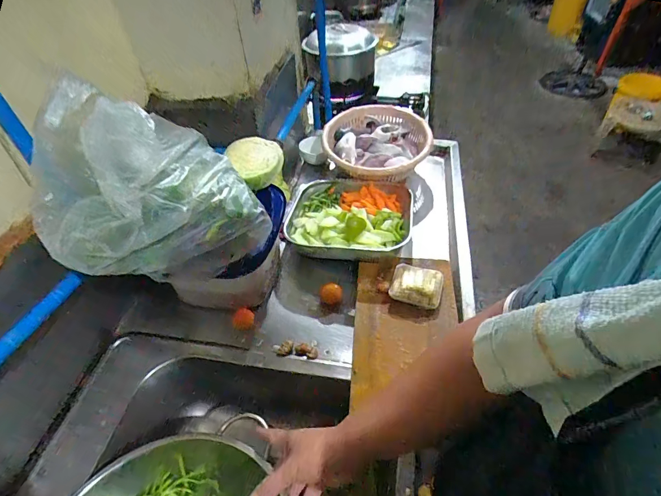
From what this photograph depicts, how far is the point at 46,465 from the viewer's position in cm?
53.3

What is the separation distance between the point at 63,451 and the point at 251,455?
29.0cm

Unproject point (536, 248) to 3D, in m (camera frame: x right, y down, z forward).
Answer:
(0.319, 0.000, 0.565)

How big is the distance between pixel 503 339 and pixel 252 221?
13.93 inches

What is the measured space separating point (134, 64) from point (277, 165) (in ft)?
1.129

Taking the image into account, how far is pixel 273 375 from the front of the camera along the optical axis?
0.627 meters

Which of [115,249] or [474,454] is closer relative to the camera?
[115,249]

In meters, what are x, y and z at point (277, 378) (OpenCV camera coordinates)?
(-0.092, 0.225, 0.629)

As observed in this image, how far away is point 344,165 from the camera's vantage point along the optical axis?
859mm

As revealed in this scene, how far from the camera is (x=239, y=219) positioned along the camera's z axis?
47.8 cm

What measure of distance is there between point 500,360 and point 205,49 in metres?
0.646

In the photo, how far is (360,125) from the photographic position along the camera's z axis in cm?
100.0

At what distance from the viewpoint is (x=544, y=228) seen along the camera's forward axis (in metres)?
0.540

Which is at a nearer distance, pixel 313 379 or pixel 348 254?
pixel 313 379

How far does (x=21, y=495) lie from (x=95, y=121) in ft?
1.729

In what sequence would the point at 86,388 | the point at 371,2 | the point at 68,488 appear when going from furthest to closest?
the point at 371,2
the point at 86,388
the point at 68,488

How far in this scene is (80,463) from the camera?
0.545 m

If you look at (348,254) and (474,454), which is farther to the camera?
(348,254)

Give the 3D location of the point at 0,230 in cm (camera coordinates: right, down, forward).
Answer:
(-44.0, -2.4, 48.9)

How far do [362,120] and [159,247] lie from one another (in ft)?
2.372

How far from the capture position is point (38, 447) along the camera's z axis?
54.0 centimetres

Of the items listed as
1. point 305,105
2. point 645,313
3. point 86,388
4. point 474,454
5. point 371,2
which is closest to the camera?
point 645,313

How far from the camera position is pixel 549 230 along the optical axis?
541 millimetres
